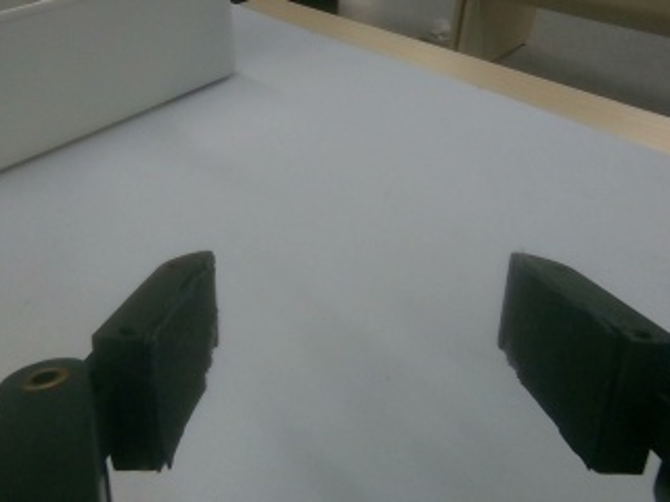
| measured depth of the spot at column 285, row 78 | 16 inches |
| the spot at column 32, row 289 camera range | 9 inches |
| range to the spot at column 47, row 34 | 11 inches |
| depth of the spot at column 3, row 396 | 2 inches |
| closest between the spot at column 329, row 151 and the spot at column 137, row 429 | the spot at column 137, row 429 |
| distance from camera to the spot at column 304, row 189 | 11 inches |
